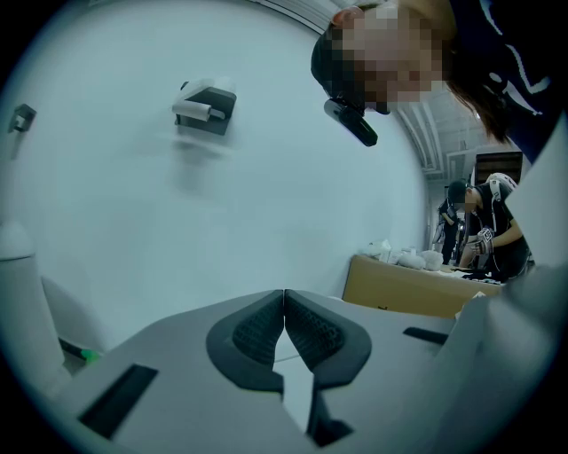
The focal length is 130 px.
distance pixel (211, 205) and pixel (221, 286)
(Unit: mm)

about 278 mm

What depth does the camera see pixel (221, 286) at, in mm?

about 415 mm

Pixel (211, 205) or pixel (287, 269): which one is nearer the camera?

pixel (211, 205)

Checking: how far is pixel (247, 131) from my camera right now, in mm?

about 416 mm

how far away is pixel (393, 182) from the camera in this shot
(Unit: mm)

about 934 mm

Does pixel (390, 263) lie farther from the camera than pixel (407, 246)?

no

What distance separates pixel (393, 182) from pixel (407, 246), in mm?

about 839 mm

